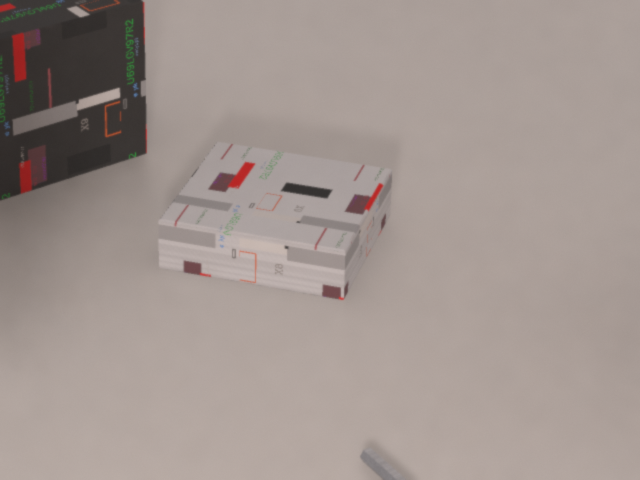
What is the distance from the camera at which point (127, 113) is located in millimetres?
990

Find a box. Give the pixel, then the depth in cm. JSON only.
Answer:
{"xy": [276, 220], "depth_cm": 90.6}

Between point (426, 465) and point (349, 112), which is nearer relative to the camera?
point (426, 465)

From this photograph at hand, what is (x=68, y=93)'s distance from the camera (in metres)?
0.964

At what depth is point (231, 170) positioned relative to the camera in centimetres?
94.4

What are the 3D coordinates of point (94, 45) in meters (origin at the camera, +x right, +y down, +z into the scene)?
(-0.102, -0.088, 0.961)

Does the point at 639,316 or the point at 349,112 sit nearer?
the point at 639,316

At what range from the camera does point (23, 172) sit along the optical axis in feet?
3.170

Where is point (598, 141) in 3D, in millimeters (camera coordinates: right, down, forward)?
(135, -48, 1031)

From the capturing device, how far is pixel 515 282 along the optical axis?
91.4 cm

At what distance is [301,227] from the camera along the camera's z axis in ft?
2.956

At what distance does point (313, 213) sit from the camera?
91.2cm

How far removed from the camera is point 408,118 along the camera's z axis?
104.8cm

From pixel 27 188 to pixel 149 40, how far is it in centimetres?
17.5

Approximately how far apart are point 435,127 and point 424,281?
0.147 metres

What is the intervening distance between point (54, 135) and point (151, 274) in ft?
0.318

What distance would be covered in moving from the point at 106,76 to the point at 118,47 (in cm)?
1.5

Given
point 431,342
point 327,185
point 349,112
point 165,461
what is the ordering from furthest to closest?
point 349,112 > point 327,185 > point 431,342 > point 165,461
